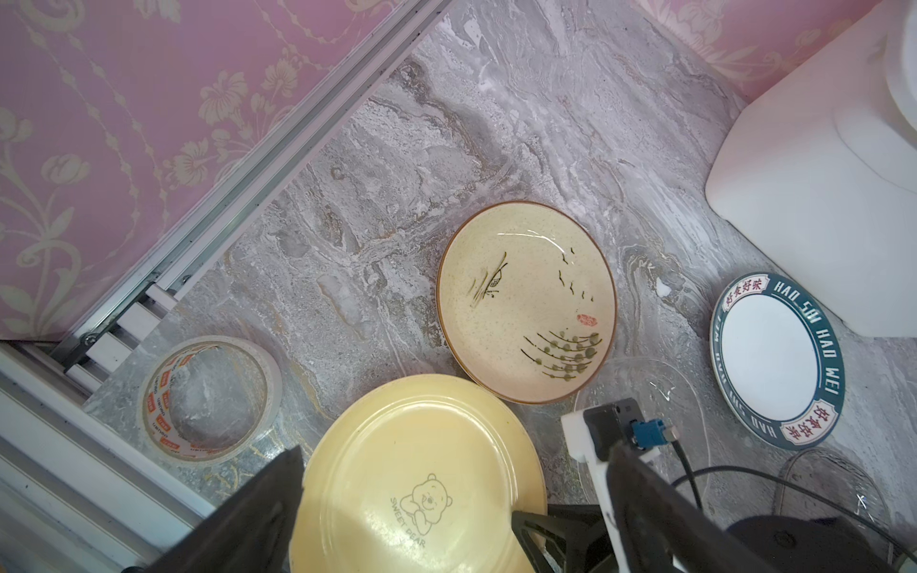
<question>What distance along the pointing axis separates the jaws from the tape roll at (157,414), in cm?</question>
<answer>10.8 cm from the fingertips.</answer>
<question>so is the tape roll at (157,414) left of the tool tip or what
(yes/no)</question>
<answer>yes</answer>
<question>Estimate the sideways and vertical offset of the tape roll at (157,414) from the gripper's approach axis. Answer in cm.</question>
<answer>Go 22.0 cm left and 10.1 cm down.</answer>
